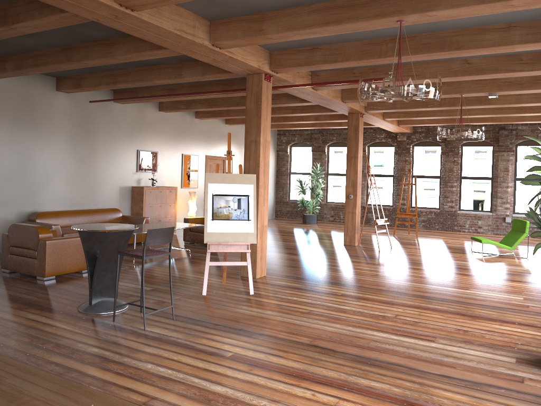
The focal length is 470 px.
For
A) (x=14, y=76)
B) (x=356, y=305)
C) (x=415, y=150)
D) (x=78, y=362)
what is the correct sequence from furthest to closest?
(x=415, y=150), (x=14, y=76), (x=356, y=305), (x=78, y=362)

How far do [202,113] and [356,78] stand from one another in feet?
20.5

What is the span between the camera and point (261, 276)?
23.4 ft

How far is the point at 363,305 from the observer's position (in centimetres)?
574

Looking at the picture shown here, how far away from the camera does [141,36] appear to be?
5301mm

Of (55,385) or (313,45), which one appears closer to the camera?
(55,385)

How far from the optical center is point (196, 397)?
322cm

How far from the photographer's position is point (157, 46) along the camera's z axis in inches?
239

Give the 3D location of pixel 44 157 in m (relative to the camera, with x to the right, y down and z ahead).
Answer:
(-4.45, -0.46, 9.22)

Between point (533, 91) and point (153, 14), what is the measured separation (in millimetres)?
6462

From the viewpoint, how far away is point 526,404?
328cm

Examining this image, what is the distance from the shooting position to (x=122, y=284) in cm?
643

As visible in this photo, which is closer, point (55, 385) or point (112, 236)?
point (55, 385)

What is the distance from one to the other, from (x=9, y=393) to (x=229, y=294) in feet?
13.5

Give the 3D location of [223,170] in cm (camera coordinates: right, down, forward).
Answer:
(-145, -34, 1450)

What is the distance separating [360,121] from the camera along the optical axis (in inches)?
427

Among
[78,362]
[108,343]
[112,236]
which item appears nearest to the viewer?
[78,362]

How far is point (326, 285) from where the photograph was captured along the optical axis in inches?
266

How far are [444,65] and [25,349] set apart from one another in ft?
21.3

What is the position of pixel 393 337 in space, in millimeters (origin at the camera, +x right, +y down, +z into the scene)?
(1213, 1530, 4603)

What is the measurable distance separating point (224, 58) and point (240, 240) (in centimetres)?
242

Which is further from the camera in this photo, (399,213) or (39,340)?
(399,213)

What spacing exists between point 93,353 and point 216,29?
3765 millimetres
